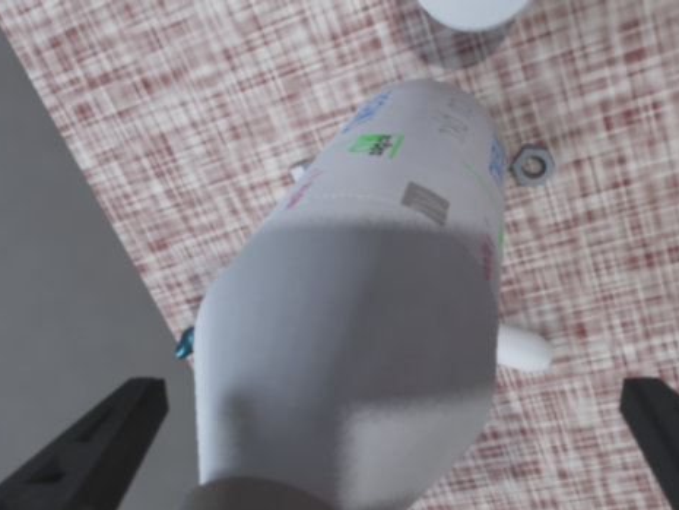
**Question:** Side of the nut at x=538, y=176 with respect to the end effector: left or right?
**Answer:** Right.

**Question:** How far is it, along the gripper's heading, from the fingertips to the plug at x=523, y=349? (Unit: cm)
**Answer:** ~14.2cm.

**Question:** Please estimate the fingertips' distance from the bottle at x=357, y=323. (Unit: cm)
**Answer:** ~1.4cm.

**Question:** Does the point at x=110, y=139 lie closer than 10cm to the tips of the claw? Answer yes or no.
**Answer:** No.

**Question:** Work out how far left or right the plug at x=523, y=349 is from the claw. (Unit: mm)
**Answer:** Right: 51mm.

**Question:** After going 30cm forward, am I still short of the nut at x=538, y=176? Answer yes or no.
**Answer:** No.

